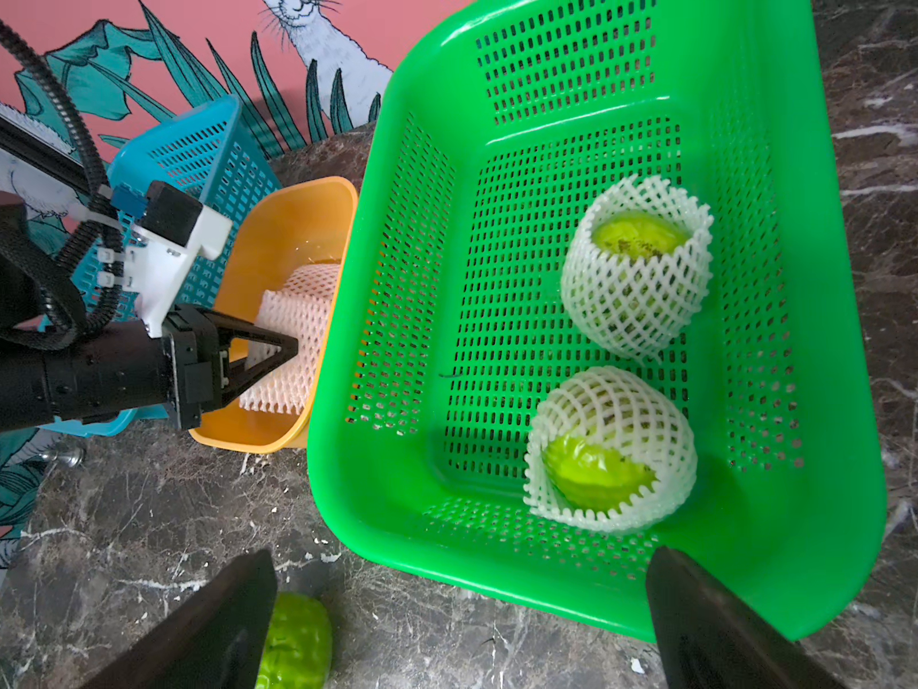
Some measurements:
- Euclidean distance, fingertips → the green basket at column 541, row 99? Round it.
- 14 inches.
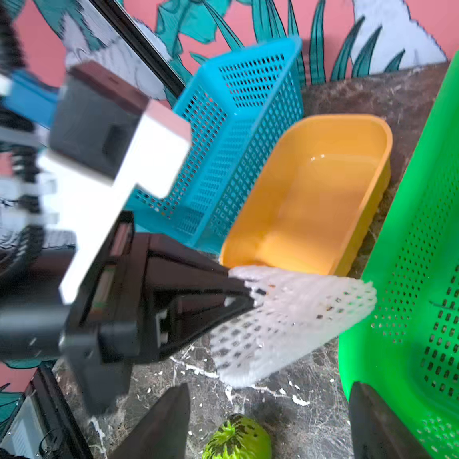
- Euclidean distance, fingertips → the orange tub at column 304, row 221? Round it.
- 12 inches.
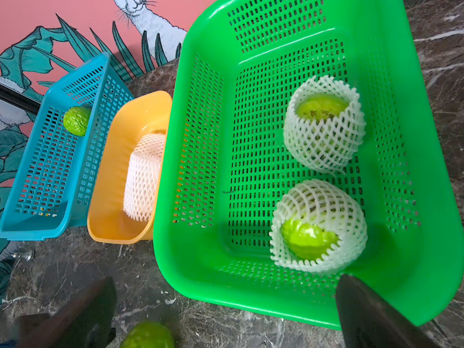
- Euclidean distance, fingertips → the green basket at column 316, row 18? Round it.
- 14 inches.
